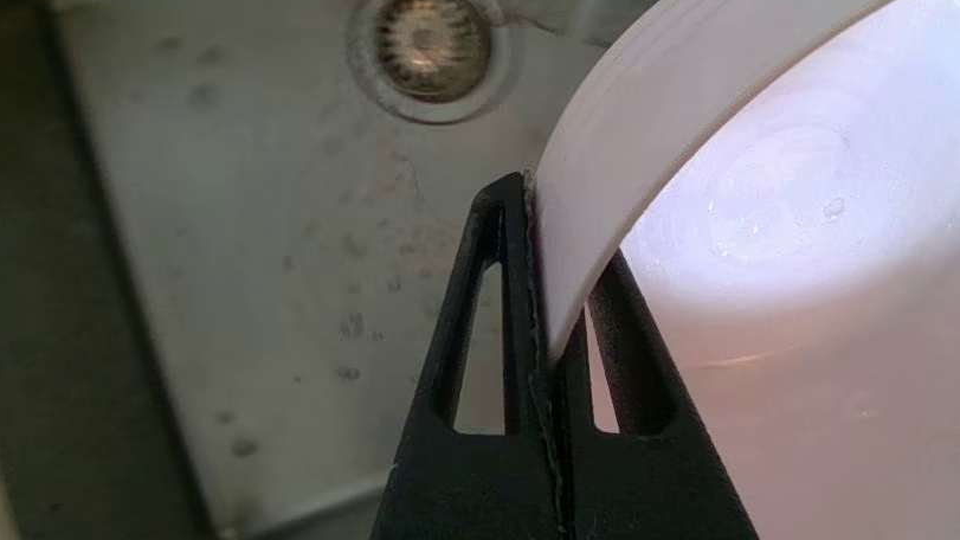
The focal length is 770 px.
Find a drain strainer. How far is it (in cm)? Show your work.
Location: (429, 33)
Opposite edges: (348, 45), (511, 45)
Size in the image = 511 − 348 = 163 px
True size ≈ 11.5 cm
Distance from the camera = focal length × true size ÷ size in the image = 770 × 11.5 ÷ 163 = 54.3 cm
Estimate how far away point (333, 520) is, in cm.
46.4
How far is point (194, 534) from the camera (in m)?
0.459
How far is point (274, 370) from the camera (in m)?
0.496
